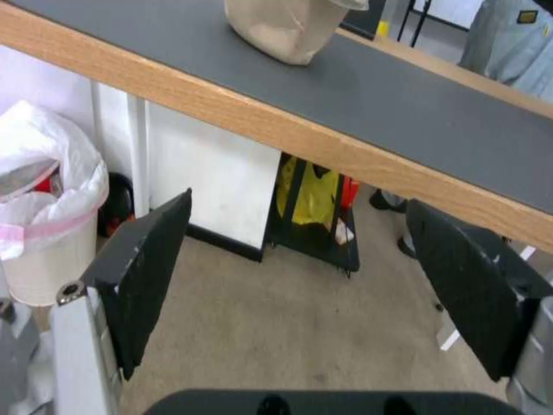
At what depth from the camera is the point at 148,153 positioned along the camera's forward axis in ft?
3.533

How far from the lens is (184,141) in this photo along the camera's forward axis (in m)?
1.046

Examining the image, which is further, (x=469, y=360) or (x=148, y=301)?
(x=469, y=360)

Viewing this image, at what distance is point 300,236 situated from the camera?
1.275 metres

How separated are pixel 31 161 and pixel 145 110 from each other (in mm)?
368

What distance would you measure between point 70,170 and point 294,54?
757mm

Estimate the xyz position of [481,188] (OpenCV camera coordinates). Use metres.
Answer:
(0.164, -0.013, 0.222)

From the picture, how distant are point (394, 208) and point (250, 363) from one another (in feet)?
3.996

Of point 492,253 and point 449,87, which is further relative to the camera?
point 449,87

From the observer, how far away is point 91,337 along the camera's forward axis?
66 millimetres

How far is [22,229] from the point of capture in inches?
25.39

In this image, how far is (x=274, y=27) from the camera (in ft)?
0.892

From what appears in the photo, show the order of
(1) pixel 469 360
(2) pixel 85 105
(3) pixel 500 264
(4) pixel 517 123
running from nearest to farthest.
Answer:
1. (3) pixel 500 264
2. (4) pixel 517 123
3. (2) pixel 85 105
4. (1) pixel 469 360

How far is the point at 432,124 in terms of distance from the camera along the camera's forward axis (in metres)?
0.293

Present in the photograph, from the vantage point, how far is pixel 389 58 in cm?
47.4

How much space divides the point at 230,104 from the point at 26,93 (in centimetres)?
100.3

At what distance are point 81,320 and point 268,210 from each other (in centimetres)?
107.2

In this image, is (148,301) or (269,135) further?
(269,135)

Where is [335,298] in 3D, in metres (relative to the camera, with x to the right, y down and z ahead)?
(0.256, 0.281, 1.195)

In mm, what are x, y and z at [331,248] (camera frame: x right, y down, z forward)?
(255, 129, 1280)

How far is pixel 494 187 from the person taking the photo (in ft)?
0.744

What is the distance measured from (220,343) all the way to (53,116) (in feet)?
2.359

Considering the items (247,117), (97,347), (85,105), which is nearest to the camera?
(97,347)
